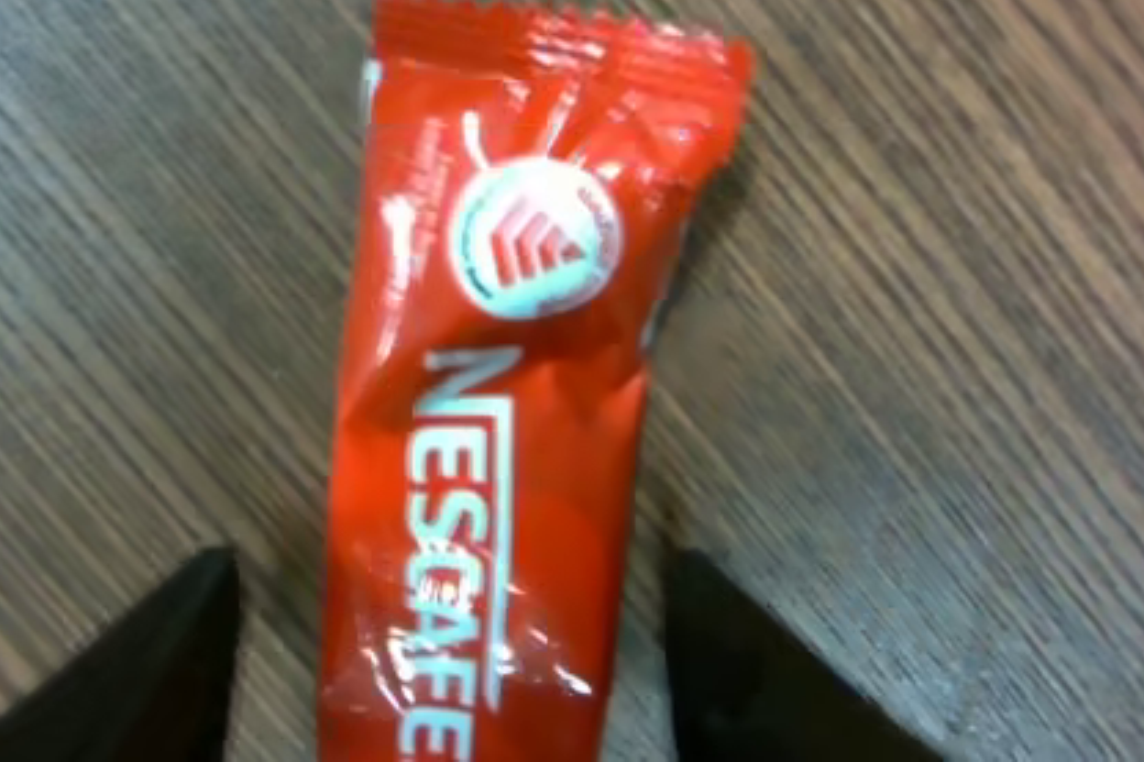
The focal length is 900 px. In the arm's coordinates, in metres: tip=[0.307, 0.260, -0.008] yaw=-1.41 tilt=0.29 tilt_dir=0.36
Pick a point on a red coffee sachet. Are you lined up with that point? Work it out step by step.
Red coffee sachet: at (515, 405)
Spot straight below the gripper: (449, 591)
Error right in the image ≈ 0.006 m
Error up in the image ≈ 0.025 m
Image right, in the arm's axes = (cos(yaw), sin(yaw)) = (cos(-1.41), sin(-1.41)) = (0.160, -0.987)
Image up, in the arm's axes = (-sin(yaw), cos(yaw)) = (0.987, 0.160)
Move = error right * image right + error up * image up = 0.006 * (0.160, -0.987) + 0.025 * (0.987, 0.160) = (0.026, -0.002) m
Goal = tip + move = (0.307, 0.260) + (0.026, -0.002) = (0.333, 0.258) m
Length of the move = sqrt(0.026^2 + (-0.002)^2) = 0.026 m
Lined up (within 0.02 m)? 0.026 >= 0.02, so no
